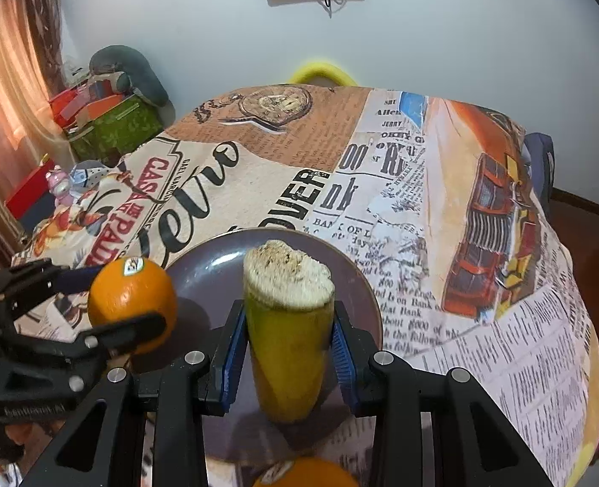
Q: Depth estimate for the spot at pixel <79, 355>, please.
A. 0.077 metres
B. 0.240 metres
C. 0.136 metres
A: A
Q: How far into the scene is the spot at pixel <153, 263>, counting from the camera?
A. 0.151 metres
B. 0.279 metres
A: A
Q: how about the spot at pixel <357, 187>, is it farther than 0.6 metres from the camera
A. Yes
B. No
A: B
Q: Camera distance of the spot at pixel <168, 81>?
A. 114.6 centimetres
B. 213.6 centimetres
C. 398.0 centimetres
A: A
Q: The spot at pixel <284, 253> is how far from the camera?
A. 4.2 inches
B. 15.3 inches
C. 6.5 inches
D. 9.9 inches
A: A
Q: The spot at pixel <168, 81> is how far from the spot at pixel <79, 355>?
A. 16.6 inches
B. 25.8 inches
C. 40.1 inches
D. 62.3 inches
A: D
